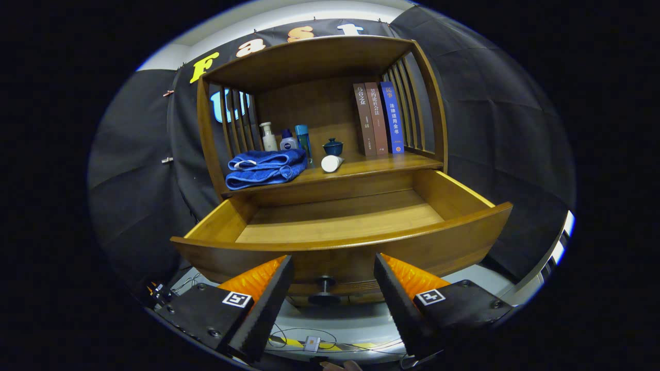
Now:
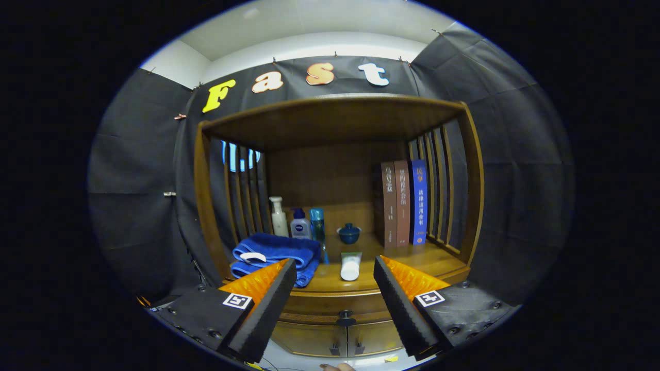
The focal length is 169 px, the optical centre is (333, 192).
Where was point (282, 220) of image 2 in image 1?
[272, 140]
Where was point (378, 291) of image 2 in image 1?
[356, 175]
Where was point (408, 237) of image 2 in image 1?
[387, 145]
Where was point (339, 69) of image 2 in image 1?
[318, 29]
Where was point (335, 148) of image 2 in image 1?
[316, 82]
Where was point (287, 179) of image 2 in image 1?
[275, 112]
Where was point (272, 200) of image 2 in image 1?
[262, 125]
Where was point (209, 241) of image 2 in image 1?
[208, 156]
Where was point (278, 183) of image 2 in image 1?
[267, 116]
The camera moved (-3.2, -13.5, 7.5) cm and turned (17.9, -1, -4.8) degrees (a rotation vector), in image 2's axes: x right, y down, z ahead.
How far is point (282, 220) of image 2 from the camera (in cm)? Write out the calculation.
Match in image 1: (272, 140)
Lens distortion: too large to triangulate
Estimated depth ≈ 49.2 cm
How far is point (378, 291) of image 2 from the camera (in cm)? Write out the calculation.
Match in image 1: (356, 175)
Lens distortion: too large to triangulate
Estimated depth ≈ 24.3 cm
